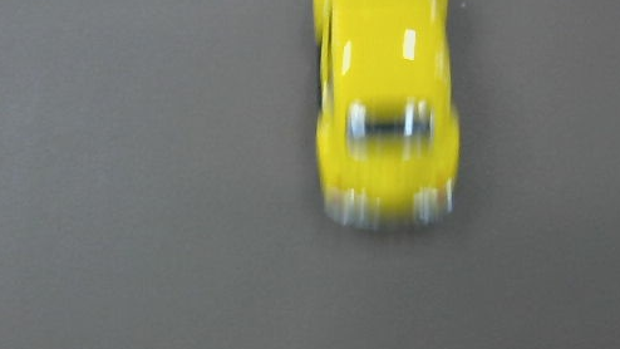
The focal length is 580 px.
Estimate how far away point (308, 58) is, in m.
0.223
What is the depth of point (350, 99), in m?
0.186
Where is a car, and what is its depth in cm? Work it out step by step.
Location: (387, 123)
Edges: (320, 85), (449, 82)
Span in pixels = √((449 − 320)² + (85 − 82)²) = 129 px
Actual span ≈ 4.2 cm
Depth = focal length × actual span ÷ span in pixels = 580 × 4.2 ÷ 129 = 18.9 cm
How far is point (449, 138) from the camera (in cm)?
18.7
